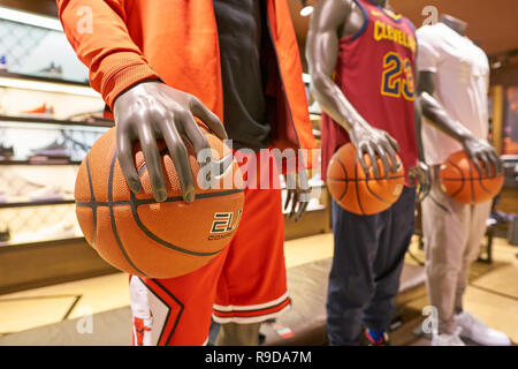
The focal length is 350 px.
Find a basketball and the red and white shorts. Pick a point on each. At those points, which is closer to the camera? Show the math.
Basketball: at (152, 220), depth: about 52.1 cm
Red and white shorts: at (220, 279), depth: about 83.8 cm
Depths: 52.1 < 83.8
Closer to the camera: basketball
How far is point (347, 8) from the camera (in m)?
1.035
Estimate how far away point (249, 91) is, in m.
0.774
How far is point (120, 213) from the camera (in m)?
0.528
